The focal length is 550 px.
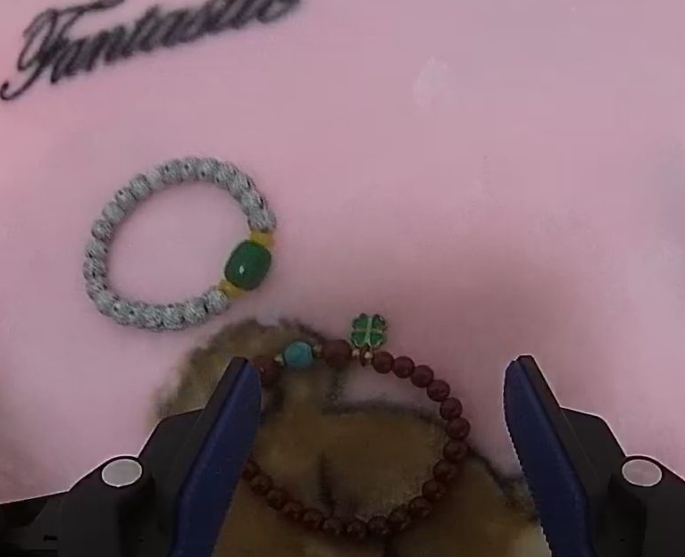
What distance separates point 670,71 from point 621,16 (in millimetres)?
29

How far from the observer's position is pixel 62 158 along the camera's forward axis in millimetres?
201

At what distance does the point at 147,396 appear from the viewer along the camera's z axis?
0.507 ft

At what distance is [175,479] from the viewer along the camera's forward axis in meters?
0.082

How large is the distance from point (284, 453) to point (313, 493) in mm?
13

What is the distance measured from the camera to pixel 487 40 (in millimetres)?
169

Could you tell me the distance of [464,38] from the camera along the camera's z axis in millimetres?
172

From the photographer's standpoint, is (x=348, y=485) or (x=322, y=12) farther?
(x=322, y=12)

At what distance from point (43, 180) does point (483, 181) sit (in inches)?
6.71

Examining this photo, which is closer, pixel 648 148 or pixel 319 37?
pixel 648 148

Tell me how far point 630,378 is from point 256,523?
0.102m

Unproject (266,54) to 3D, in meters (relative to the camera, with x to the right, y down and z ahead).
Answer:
(-0.029, -0.083, 0.192)

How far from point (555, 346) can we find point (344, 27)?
134 millimetres

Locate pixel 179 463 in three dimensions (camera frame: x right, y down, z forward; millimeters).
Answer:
(-27, 31, 86)

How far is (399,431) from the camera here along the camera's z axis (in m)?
0.135

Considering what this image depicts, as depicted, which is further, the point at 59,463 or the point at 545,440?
the point at 59,463

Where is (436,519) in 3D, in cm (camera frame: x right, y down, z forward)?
(2.2, 5.9, 12.3)

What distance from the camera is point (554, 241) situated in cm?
14.1

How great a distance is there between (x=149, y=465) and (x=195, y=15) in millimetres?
191

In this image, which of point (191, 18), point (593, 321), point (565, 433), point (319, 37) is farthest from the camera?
point (191, 18)

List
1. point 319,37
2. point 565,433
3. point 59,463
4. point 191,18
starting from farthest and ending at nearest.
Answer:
point 191,18, point 319,37, point 59,463, point 565,433

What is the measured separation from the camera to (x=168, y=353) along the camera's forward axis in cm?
15.9

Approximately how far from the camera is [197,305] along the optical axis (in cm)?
16.0
